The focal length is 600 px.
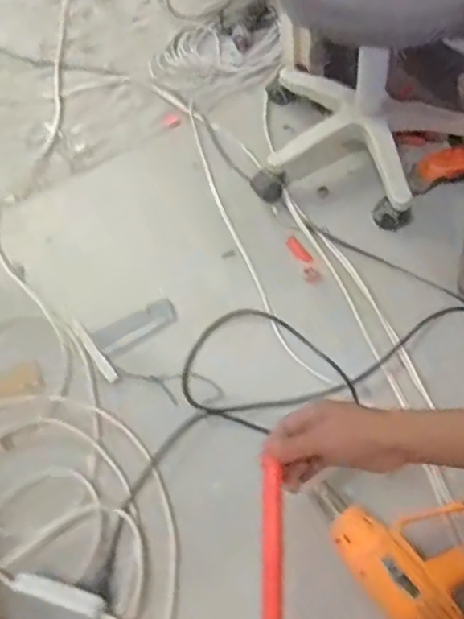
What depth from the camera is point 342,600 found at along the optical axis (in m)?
0.785

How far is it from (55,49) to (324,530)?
4.411 ft

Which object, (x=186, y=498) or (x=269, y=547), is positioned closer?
(x=269, y=547)

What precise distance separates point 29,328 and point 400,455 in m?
0.703

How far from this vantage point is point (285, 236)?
1.070 m

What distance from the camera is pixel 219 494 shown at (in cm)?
86.7

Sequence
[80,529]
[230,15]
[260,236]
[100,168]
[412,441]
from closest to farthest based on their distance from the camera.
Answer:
1. [412,441]
2. [80,529]
3. [260,236]
4. [100,168]
5. [230,15]

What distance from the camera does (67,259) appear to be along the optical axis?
3.677 ft

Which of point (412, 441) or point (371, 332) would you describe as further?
point (371, 332)

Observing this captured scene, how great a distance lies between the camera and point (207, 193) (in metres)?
1.156

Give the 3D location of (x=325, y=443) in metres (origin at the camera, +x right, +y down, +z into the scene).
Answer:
(0.092, 0.131, 0.587)

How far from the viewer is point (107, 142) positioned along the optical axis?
1.318m

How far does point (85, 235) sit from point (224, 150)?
32.3cm

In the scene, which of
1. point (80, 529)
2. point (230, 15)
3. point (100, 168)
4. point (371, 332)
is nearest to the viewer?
point (80, 529)

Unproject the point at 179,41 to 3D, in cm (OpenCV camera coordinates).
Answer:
(-12.7, -65.5, 144.4)

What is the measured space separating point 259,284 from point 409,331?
0.871ft

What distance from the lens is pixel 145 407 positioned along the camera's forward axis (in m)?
0.938

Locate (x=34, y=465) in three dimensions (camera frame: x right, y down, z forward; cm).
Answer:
(-28.4, 22.5, 91.5)

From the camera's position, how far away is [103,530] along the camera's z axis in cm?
84.7

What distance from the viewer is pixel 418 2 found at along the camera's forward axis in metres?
0.775

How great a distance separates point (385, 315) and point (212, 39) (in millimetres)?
882

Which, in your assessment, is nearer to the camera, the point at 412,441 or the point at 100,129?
the point at 412,441

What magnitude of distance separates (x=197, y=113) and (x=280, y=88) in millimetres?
187
